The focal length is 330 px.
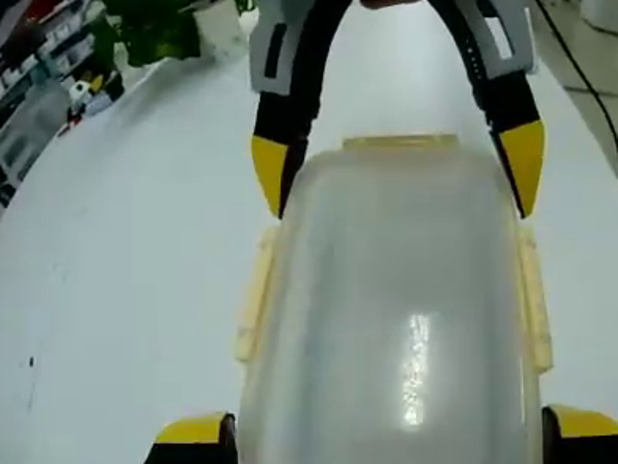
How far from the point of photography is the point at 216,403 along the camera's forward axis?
0.188 metres

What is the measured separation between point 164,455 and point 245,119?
35.9 cm

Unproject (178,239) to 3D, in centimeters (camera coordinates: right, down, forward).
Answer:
(-11.8, 0.4, 28.5)

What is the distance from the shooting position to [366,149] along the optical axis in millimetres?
188

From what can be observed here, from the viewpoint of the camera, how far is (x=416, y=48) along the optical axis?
393 millimetres

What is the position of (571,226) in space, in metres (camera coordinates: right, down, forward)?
(0.183, -0.008, 0.184)

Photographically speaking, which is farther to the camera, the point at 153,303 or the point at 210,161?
the point at 210,161

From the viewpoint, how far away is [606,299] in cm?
14.6

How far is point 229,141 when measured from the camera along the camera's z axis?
1.167 feet

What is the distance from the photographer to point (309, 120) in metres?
0.160

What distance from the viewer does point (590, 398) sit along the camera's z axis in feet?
0.389

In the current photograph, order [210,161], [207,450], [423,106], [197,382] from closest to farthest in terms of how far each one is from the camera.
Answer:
[207,450], [197,382], [423,106], [210,161]

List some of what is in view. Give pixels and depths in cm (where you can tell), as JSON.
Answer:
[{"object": "white table", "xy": [111, 276], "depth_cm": 29.0}, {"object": "clear plastic food container", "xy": [396, 340]}, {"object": "black cable", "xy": [596, 97]}]

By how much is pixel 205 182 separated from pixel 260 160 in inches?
6.79

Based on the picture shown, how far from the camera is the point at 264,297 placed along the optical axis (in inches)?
5.69

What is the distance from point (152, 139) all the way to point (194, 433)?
441mm

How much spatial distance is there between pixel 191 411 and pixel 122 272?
0.162 m

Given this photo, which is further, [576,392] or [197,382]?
[197,382]
